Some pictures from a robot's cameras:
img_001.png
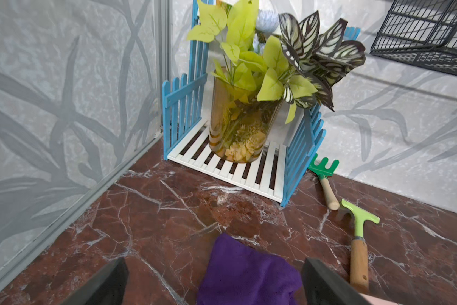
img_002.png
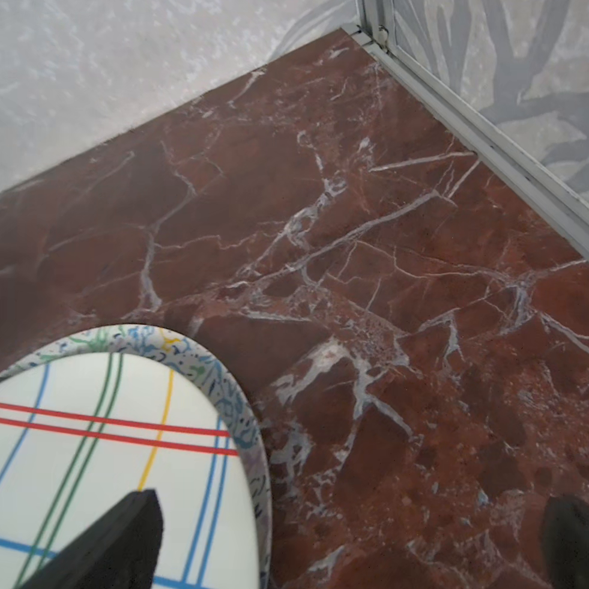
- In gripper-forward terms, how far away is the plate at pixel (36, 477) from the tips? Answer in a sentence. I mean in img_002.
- Projected onto the approach axis, the distance from the fingertips to the plate at pixel (36, 477) comes to 9.7 centimetres.
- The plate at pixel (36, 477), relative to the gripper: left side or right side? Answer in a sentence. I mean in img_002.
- For alignment with the plate at pixel (36, 477), the direction of travel is left.
